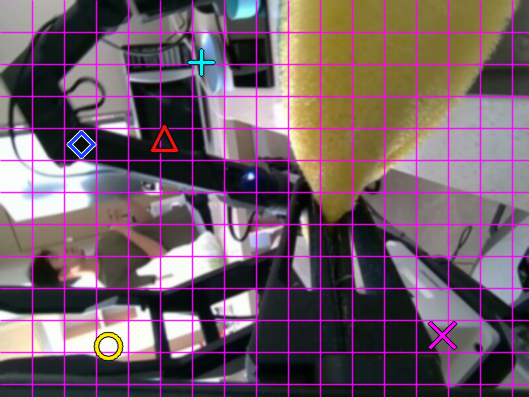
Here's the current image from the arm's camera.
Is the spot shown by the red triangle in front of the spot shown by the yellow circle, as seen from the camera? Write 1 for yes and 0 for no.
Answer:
1
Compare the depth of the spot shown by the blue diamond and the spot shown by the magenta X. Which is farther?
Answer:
the spot shown by the blue diamond
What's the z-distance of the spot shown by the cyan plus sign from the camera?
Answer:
1.30 meters
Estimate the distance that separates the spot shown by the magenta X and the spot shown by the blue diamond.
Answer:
0.54 meters
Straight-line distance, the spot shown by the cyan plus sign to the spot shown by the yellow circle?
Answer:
3.48 meters
